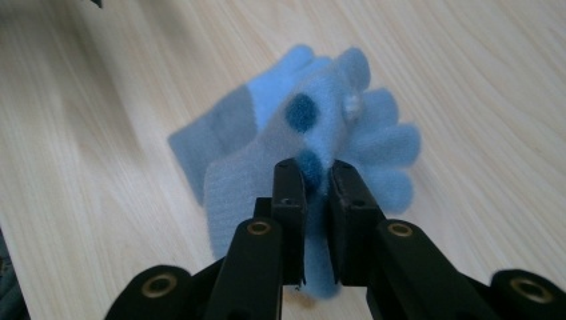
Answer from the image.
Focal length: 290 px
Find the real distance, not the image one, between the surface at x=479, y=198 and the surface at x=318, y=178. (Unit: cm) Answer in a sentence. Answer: That's roughly 16.6 cm.
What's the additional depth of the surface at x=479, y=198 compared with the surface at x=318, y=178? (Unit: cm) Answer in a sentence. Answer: Depth difference is 10.9 cm.
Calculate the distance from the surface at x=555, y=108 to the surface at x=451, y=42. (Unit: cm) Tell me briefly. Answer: Just about 8.8 cm.
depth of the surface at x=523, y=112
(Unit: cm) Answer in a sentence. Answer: The camera is 20.9 cm from the surface at x=523, y=112.
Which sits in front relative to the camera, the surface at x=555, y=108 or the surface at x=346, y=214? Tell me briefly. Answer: The surface at x=346, y=214, I think.
